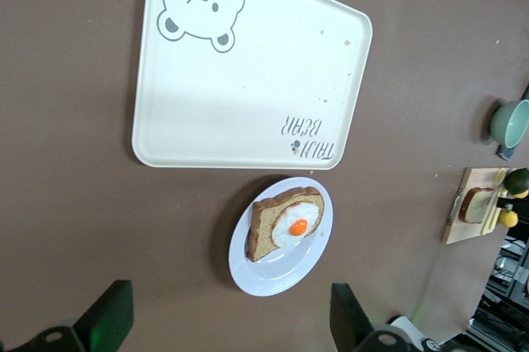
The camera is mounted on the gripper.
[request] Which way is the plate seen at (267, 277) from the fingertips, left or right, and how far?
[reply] Right by 3.3 centimeters.
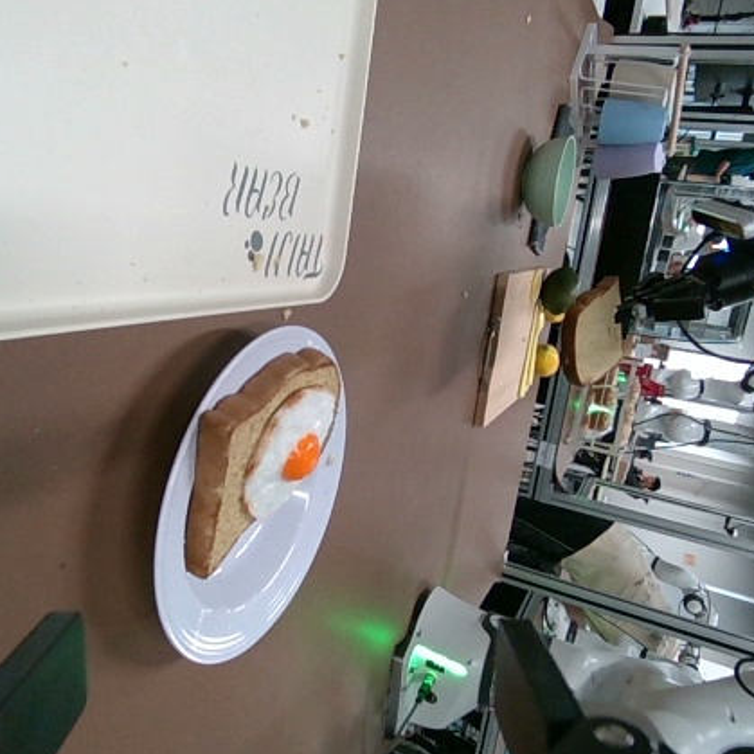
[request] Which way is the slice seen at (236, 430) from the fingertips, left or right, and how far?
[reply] Left by 4.2 centimeters.
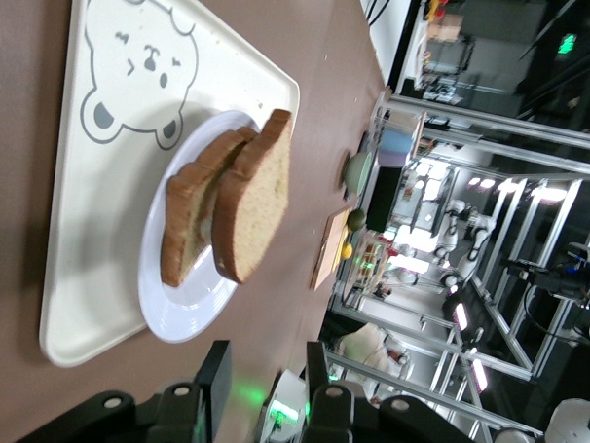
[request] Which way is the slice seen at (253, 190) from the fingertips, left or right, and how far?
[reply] Left by 2.0 centimeters.
